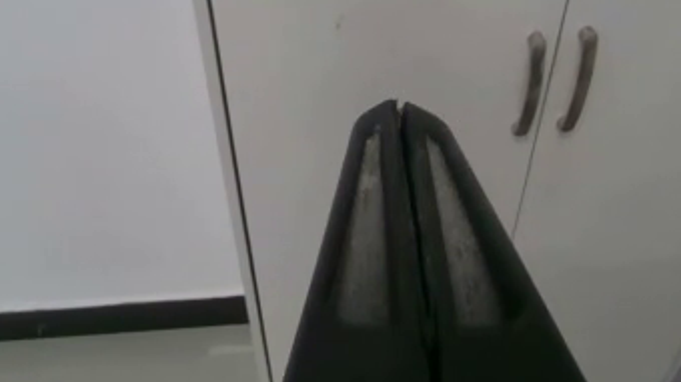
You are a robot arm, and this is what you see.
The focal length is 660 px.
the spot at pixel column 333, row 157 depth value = 465 millimeters
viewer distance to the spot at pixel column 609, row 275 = 597 millimeters
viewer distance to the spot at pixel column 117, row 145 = 749 millimeters
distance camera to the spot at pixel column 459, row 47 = 413 millimeters
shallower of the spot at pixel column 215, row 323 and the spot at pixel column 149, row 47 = the spot at pixel column 149, row 47
